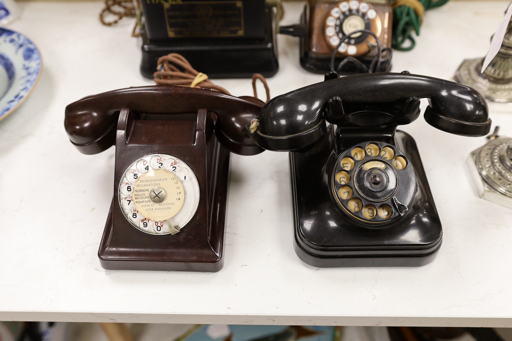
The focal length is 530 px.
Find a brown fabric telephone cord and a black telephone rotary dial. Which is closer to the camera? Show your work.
Brown fabric telephone cord: pixel (192, 75), depth: about 59.3 cm
Black telephone rotary dial: pixel (373, 182), depth: about 49.2 cm
Compare the depths: 49.2 < 59.3
Answer: black telephone rotary dial
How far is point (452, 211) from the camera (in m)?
0.55
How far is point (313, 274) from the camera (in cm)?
51.2
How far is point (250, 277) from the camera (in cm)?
51.0
